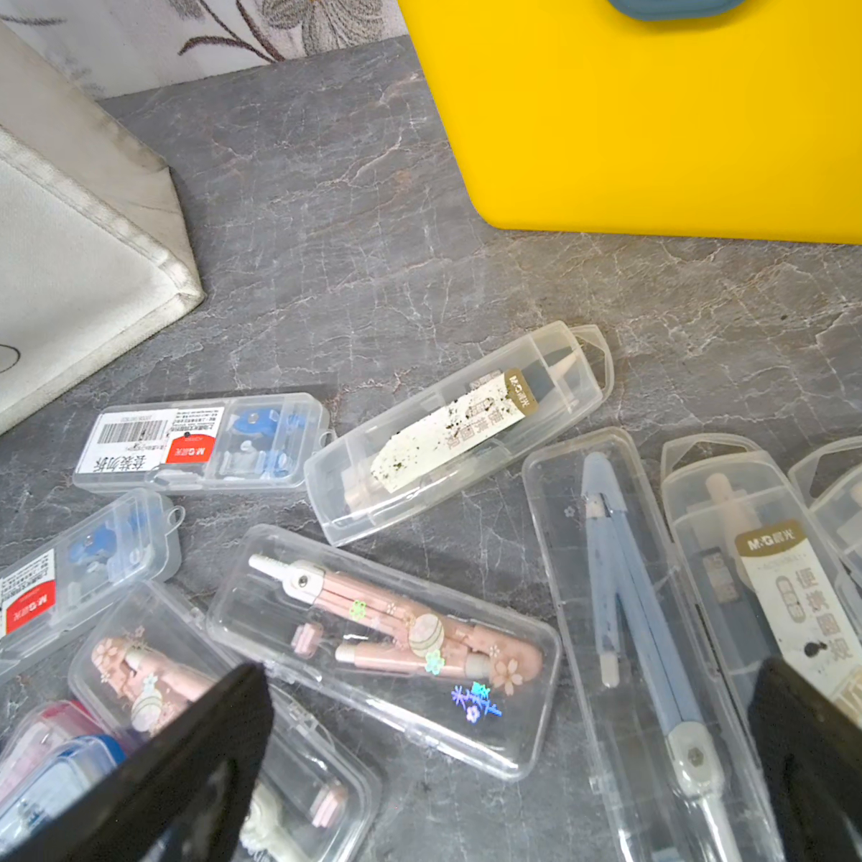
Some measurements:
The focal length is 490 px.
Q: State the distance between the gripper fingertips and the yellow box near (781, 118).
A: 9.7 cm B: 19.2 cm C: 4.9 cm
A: B
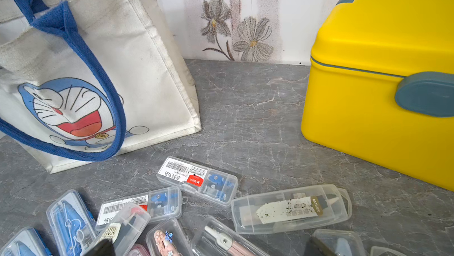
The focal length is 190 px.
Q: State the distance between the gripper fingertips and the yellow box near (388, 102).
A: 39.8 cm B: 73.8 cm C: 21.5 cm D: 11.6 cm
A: C
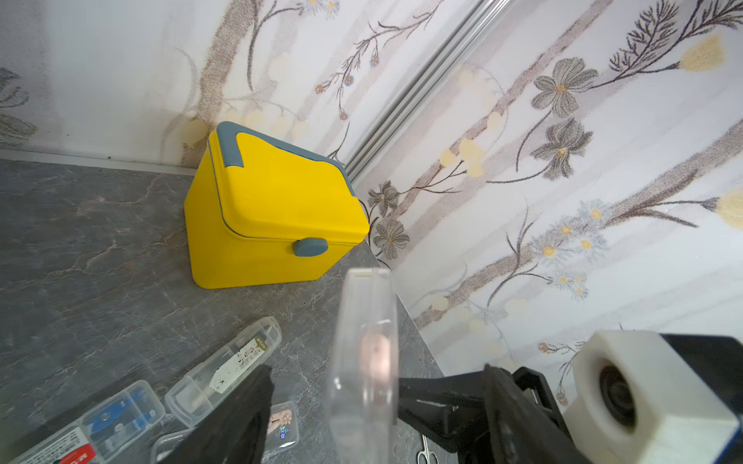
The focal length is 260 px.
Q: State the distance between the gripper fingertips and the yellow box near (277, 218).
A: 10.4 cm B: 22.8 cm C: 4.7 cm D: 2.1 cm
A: B
